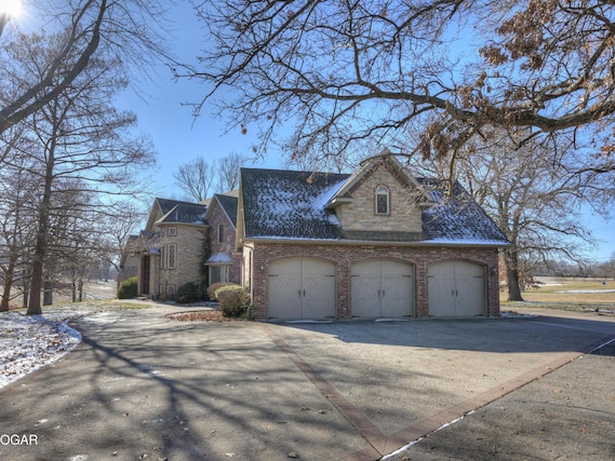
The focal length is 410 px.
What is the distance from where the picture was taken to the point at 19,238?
1999 centimetres

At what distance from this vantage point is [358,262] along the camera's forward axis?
17.3 m

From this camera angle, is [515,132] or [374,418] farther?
[515,132]

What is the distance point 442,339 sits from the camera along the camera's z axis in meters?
12.1

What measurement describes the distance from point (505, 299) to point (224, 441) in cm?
3375

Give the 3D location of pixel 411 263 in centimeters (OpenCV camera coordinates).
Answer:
(443, 143, 1774)

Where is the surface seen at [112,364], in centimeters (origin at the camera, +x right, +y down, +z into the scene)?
(-392, 270, 829)

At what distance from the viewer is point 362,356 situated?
9413 millimetres

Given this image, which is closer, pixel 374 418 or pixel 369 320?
pixel 374 418

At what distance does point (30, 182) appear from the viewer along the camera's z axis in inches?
663

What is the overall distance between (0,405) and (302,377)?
4.52 m

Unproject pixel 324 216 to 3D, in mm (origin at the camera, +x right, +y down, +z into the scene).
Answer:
(754, -610, 18073)

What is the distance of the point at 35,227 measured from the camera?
1828 cm

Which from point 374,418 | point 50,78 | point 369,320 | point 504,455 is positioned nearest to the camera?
point 504,455

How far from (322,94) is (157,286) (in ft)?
88.1

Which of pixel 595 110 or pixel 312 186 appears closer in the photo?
pixel 595 110

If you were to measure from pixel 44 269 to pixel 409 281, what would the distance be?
57.2ft

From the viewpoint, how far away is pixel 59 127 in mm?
17115

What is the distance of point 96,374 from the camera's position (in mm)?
7486

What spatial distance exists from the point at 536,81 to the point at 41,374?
10.0m

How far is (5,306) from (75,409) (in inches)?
881

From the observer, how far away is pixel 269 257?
1623 cm

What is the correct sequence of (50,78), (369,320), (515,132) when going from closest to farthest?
(515,132) < (50,78) < (369,320)
